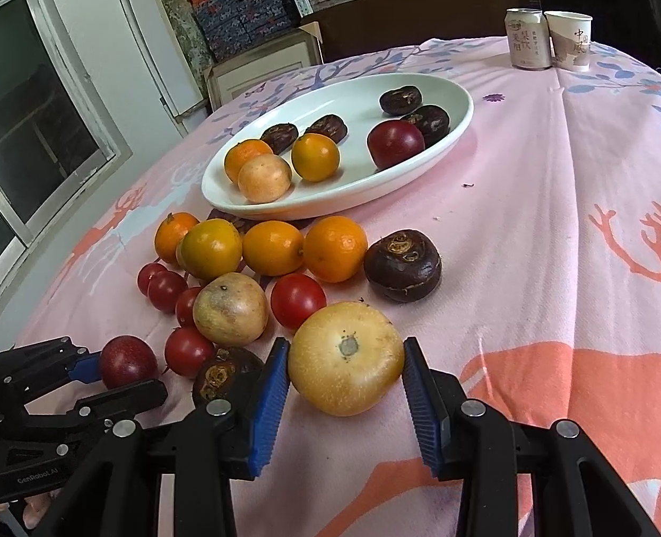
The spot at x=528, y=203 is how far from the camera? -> It's 17.2 centimeters away.
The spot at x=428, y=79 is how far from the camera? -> It's 28.9 centimeters away.
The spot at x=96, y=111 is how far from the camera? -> It's 104.6 centimeters away.
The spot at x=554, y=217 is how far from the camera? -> It's 15.6 centimeters away.
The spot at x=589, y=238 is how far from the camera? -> It's 13.7 centimeters away.
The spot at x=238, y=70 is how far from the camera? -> It's 128.0 centimeters away.
